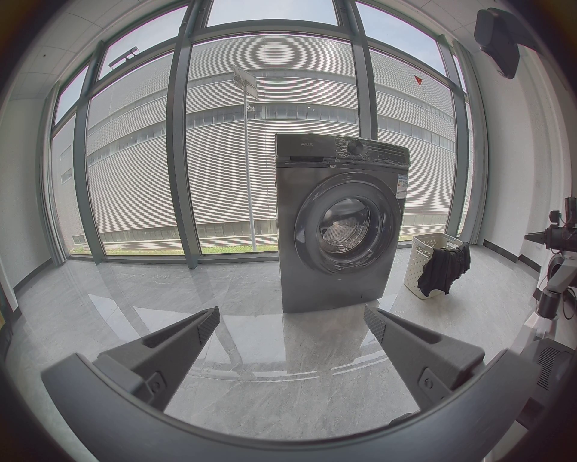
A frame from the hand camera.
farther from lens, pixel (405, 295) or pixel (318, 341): pixel (405, 295)
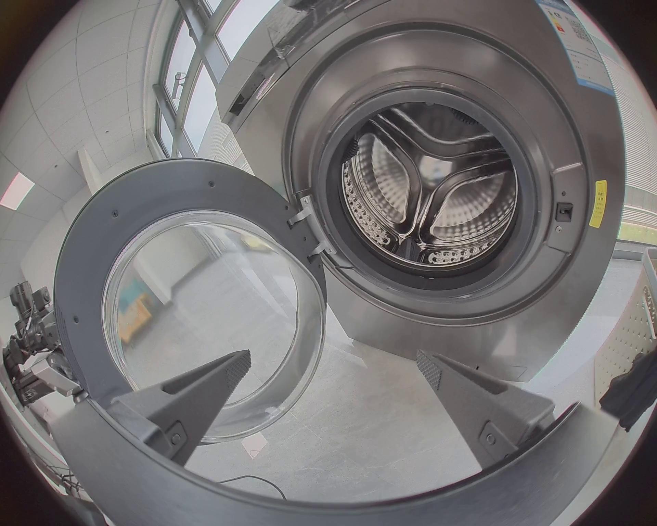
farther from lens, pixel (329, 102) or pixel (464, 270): pixel (464, 270)
